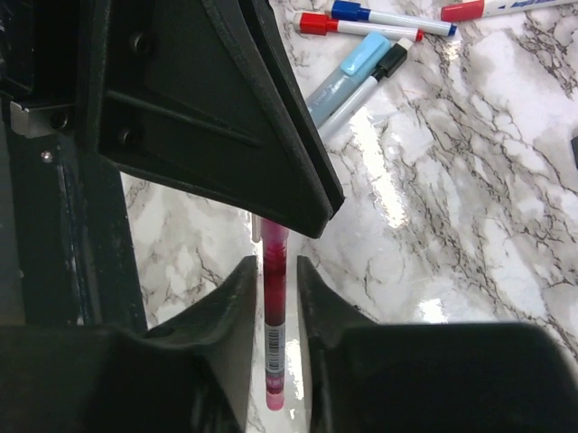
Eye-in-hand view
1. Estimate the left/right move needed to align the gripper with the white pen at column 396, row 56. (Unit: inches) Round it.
4 in right
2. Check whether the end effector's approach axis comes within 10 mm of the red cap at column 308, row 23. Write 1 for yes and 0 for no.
0
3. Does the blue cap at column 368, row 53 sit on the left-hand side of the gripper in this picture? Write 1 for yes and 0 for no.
0
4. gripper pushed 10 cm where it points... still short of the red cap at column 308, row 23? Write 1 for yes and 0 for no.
1
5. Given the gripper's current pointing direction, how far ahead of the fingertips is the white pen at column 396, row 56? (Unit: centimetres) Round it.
20 cm
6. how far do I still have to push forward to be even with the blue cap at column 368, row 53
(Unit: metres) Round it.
0.20 m
